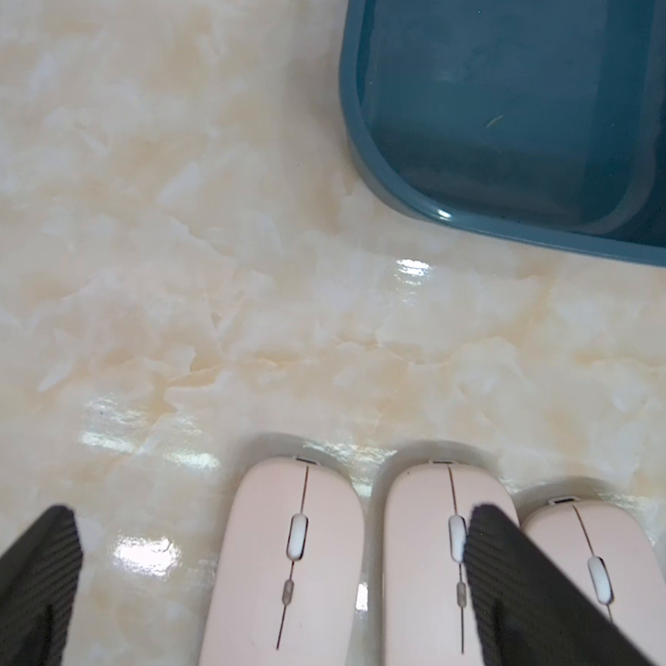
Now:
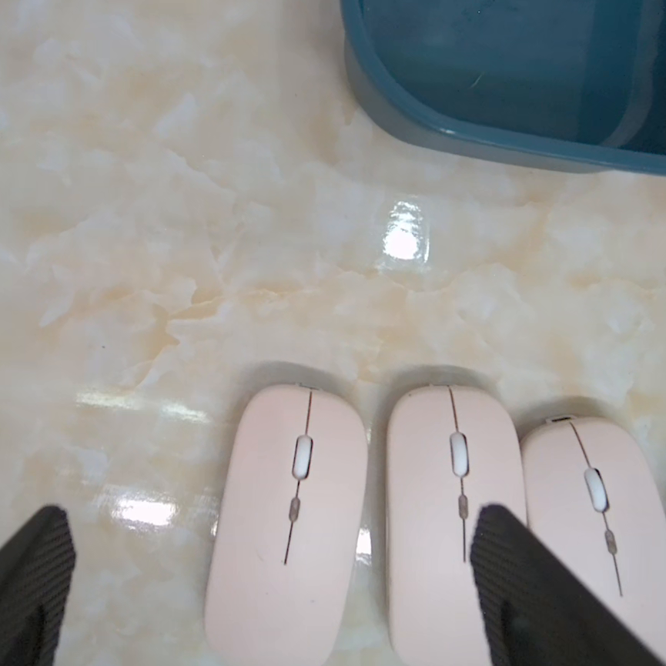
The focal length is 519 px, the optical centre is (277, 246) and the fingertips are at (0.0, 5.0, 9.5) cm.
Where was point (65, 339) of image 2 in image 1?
[63, 404]
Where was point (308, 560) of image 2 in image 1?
[301, 645]
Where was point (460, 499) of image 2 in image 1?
[458, 586]
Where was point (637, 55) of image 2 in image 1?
[640, 129]
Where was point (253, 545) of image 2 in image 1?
[245, 626]
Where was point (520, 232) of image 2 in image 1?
[523, 306]
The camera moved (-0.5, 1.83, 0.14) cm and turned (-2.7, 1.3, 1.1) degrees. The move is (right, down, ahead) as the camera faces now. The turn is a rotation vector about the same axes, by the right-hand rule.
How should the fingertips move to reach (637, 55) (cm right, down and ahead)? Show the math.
Match in image 1: (640, 129)
Lens distortion: small
Without the rotation = (640, 129) rotated by (2.7, -1.3, -1.1) degrees = (624, 98)
Parallax in y = 98 - 55 = 43 px
Pixels from centre = 98 - 246 = -148 px
Depth = (focal length * move down - pixels from centre * move ahead) / parallax = (519 * 1.83 - (-148) * 0.14) / 43 = (949.77 - (-20.72)) / 43 = 970.49 / 43 = 22.6 cm
Right of the camera: about 15.7 cm
Down from the camera: about -7.8 cm
From the fingertips = (right, down, depth) - fingertips = (15.7, -7.8, 22.6) - (0.0, 5.0, 9.5) = (15.7, -12.8, 13.1) cm
Would closing now pinch that exact spot? no
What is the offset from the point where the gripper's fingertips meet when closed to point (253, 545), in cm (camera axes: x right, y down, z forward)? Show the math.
Match in image 1: (245, 626)
Lens distortion: small
Without the rotation = (245, 626) rotated by (2.7, -1.3, -1.1) degrees = (241, 591)
Parallax in y = 591 - 545 = 46 px
Pixels from centre = 591 - 246 = 345 px
Depth = (focal length * move down - pixels from centre * move ahead) / parallax = (519 * 1.83 - 345 * 0.14) / 46 = (949.77 - 48.3) / 46 = 901.47 / 46 = 19.6 cm
Right of the camera: about -0.9 cm
Down from the camera: about 10.6 cm
From the fingertips = (right, down, depth) - fingertips = (-0.9, 10.6, 19.6) - (0.0, 5.0, 9.5) = (-0.9, 5.6, 10.1) cm
Would closing now pinch that exact spot? no
